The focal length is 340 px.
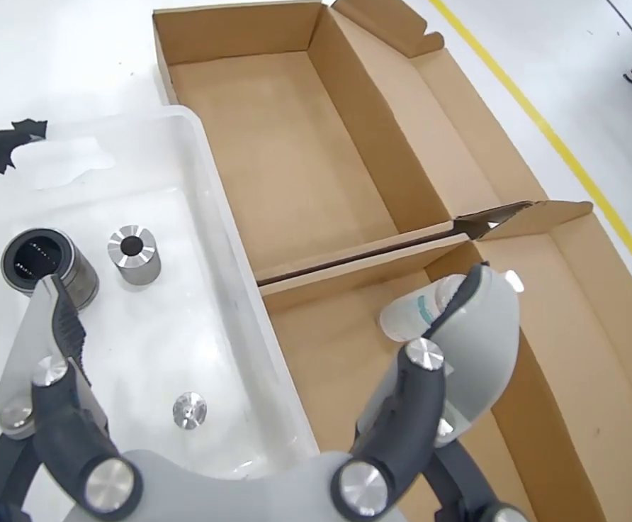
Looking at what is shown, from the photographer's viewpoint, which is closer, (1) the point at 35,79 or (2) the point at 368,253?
(2) the point at 368,253

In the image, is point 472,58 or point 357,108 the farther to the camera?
point 472,58

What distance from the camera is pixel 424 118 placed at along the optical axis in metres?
0.419

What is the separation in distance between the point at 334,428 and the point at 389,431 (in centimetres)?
24.6

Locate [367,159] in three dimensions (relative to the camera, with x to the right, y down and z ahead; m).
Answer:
(0.057, -0.119, 0.409)

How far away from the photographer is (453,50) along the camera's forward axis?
1.707 metres

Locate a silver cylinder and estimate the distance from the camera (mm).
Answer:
[134,254], 261 mm

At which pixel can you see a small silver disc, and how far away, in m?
[190,408], 0.262 m

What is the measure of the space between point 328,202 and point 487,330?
11.71 inches

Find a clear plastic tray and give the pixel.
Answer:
[195,205]

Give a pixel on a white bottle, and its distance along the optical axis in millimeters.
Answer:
(411, 314), 297 millimeters

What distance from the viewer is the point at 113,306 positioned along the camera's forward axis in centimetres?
27.5

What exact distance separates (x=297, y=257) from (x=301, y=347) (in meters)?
0.088

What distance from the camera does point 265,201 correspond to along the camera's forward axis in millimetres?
355

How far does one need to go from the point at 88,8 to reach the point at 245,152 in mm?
306

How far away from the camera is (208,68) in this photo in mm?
396

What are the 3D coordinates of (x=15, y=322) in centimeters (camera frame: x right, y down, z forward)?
(-25.2, 5.3, 24.2)

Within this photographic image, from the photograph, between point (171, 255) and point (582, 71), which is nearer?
point (171, 255)

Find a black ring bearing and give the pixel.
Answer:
(47, 265)

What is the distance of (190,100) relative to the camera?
372 millimetres

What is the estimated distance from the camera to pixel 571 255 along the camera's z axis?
0.456 m

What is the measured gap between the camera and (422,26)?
50.5cm
